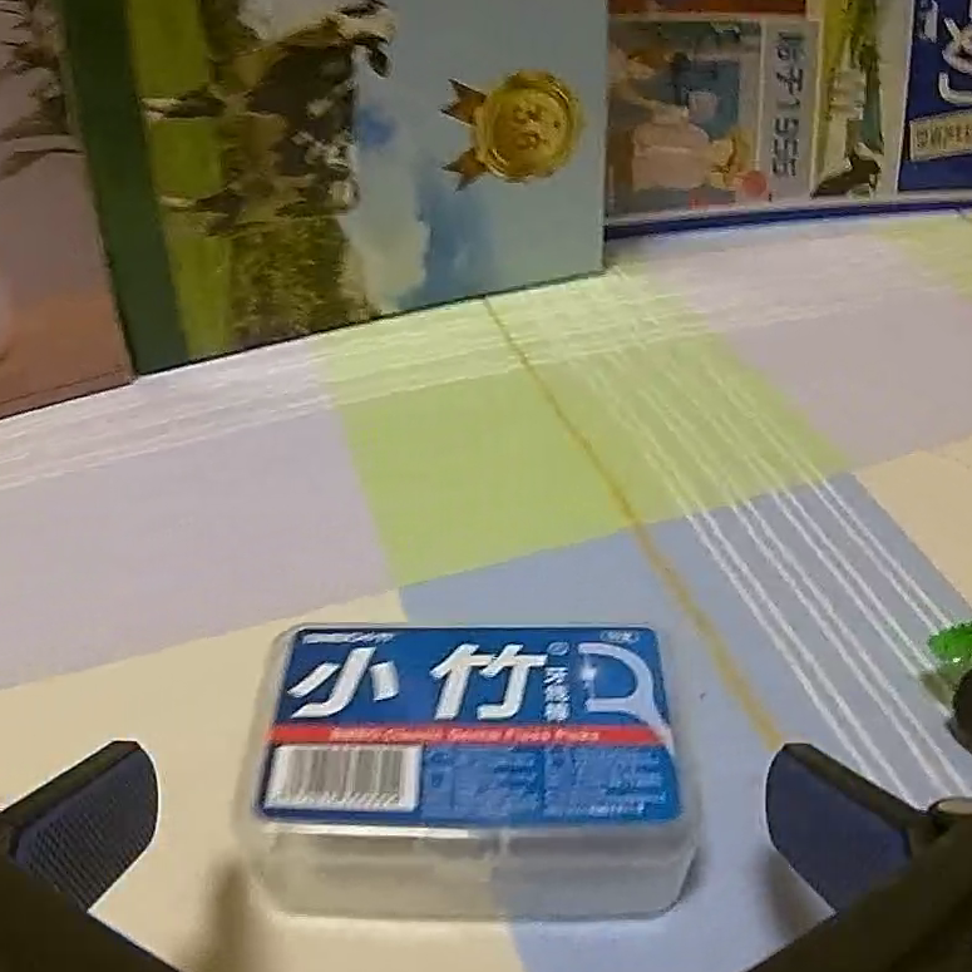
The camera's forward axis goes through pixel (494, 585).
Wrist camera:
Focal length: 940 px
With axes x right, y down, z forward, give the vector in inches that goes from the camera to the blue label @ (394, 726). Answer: -0.5, 1.5, 6.6
